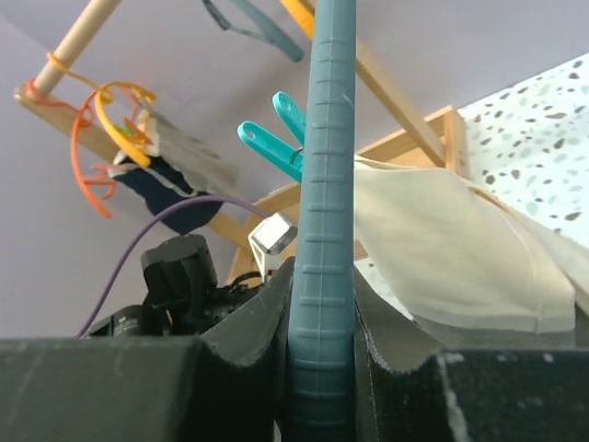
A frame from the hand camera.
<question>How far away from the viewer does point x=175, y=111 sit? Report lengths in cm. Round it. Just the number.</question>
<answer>104</answer>
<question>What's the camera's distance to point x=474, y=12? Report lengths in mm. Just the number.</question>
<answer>671</answer>
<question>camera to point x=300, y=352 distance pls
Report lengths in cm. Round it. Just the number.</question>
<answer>8</answer>
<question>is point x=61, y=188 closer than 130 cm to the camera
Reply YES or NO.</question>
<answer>YES</answer>
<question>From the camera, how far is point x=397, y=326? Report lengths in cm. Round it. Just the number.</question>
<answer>9</answer>
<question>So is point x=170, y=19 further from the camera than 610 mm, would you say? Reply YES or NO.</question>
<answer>YES</answer>
